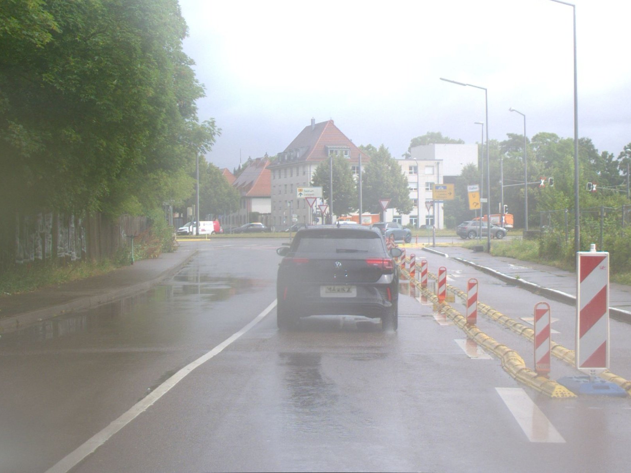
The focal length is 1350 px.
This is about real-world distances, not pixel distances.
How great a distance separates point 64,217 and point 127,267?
11376 millimetres

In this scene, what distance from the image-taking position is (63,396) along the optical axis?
1190 centimetres

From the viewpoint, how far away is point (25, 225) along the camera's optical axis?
32.2 metres

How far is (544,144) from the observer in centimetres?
1209

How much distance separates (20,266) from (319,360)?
1546 cm

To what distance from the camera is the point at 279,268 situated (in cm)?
1867

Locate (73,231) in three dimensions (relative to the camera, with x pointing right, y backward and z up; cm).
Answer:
(-690, -3844, 15)

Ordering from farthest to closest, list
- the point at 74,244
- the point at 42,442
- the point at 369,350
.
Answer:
the point at 74,244 > the point at 369,350 > the point at 42,442

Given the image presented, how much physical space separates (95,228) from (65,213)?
4960 millimetres

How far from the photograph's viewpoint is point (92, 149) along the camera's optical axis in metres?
29.7

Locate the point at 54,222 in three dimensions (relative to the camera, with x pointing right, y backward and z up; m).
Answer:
(-6.96, -36.05, 0.38)

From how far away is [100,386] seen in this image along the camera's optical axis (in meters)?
12.7

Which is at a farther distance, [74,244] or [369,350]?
[74,244]

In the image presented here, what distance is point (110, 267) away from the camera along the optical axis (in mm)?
44678

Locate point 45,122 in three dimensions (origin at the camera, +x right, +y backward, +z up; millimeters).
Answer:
(-5627, -28124, 2352)

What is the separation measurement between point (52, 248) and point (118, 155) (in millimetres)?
5738

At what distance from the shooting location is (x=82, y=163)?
2882 cm

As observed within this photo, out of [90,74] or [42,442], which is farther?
[90,74]

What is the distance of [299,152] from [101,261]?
2576cm

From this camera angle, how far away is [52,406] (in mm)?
11492

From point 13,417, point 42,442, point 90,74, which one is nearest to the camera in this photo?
point 42,442

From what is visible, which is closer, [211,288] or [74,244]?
[211,288]

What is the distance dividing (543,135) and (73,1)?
17.0 meters
